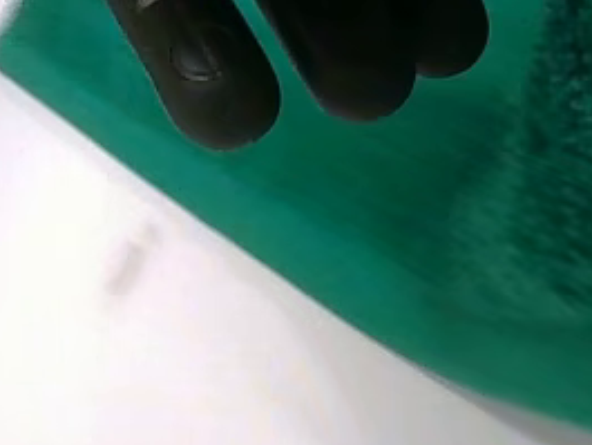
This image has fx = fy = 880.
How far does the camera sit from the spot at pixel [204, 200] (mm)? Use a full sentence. Along the camera's viewing axis, the spot at pixel [204, 200] is 286 millimetres out.
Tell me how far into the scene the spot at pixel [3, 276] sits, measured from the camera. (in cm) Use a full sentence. The spot at pixel [3, 276] has a depth from the camera of 34.8 centimetres.
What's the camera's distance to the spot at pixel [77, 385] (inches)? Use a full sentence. Seen from the camera, the spot at pixel [77, 385] lies at a depth of 11.9 inches.
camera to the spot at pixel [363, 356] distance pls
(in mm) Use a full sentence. The z-distance from the camera to the spot at pixel [363, 356] is 233 millimetres.
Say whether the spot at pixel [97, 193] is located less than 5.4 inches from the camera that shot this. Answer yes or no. No
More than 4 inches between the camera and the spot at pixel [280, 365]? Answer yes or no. Yes
